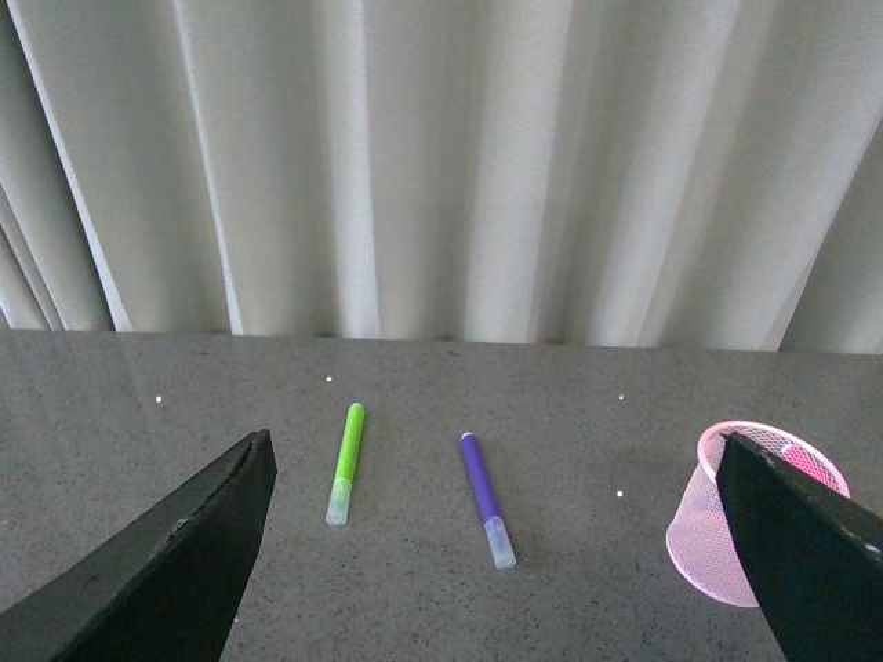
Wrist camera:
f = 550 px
- For someone facing the camera, would it be right to tell them the green marker at (344, 464) is on their left compared to the purple pen at (487, 501)?
- no
- From the camera's spot, on which side of the purple pen at (487, 501) should I tell someone to look for the green marker at (344, 464), left or right?
- left
